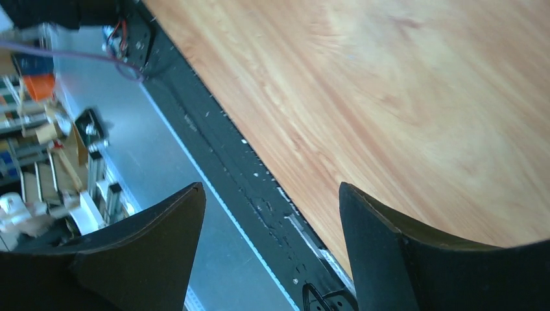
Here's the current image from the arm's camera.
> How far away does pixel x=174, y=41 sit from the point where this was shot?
0.367 metres
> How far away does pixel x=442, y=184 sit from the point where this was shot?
0.207 metres
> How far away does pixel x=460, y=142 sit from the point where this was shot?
0.189 metres
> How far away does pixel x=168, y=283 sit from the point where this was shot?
0.097 metres
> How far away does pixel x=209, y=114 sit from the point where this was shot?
0.366 metres
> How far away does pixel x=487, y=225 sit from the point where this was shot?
0.196 metres
